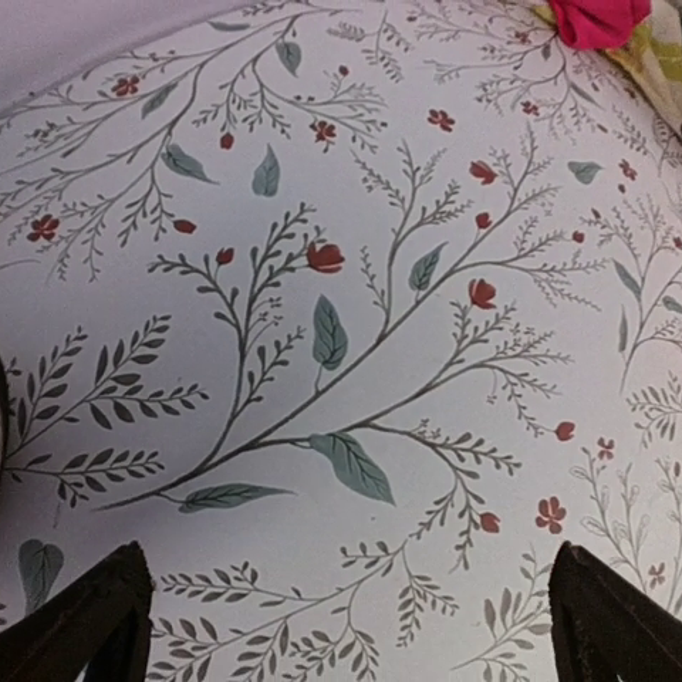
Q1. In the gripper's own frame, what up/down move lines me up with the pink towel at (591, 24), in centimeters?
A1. up by 18.5

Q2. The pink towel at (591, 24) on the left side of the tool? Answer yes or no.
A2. No

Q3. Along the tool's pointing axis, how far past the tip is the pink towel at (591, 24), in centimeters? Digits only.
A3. 32.6

